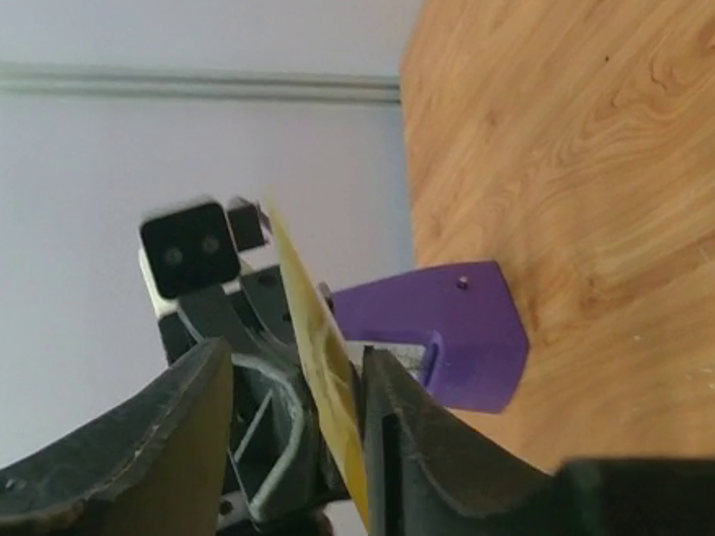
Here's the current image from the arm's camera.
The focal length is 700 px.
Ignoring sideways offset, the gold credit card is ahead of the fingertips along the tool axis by 0.016 m.
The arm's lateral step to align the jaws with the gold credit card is 0.010 m right.
